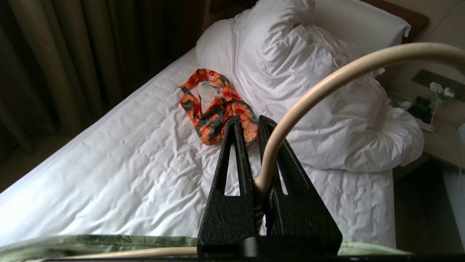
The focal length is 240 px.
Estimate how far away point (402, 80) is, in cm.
151.8
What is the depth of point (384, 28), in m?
1.073
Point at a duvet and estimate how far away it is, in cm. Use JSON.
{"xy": [326, 108], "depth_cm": 85.0}
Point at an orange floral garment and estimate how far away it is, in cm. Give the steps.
Pixel: (214, 105)
Endpoints: (193, 125), (240, 97)
Span in the image = sqrt((240 - 193)^2 + (125 - 97)^2) = 55 px
Physical span: about 22.1 cm
Distance = focal length * physical span / span in the image = 240 * 22.1 / 55 = 96.4 cm
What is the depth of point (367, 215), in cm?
83.6
